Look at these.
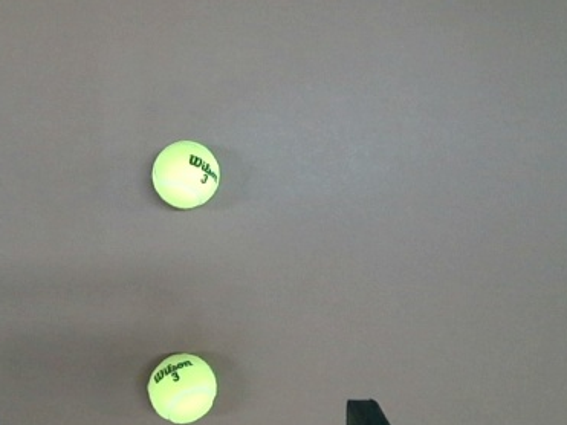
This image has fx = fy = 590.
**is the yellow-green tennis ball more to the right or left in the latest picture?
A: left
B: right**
A: left

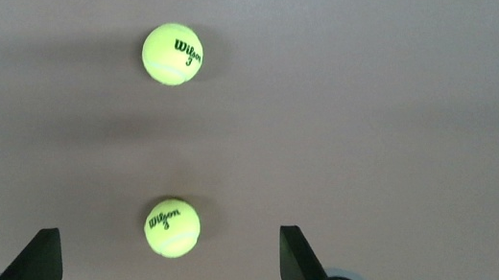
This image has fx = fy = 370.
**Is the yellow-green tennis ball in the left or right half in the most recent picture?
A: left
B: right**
A: left

